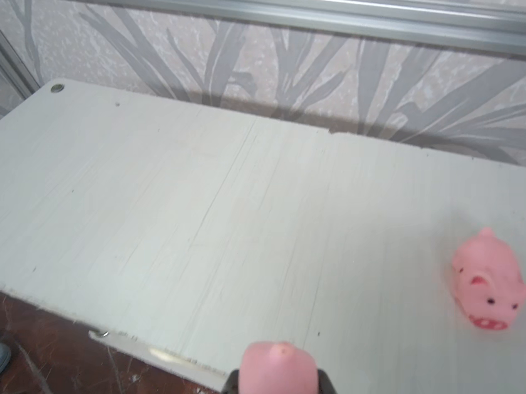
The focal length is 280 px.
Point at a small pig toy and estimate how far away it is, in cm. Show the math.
Location: (490, 291)
Opposite edges: (460, 306), (516, 259)
Size in the image = √((516 - 460)² + (306 - 259)²) = 73 px
Actual size ≈ 3.8 cm
Depth = focal length × actual size / size in the image = 280 × 3.8 / 73 = 14.6 cm
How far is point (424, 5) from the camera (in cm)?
29.7
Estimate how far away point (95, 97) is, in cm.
28.7
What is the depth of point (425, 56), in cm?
34.6
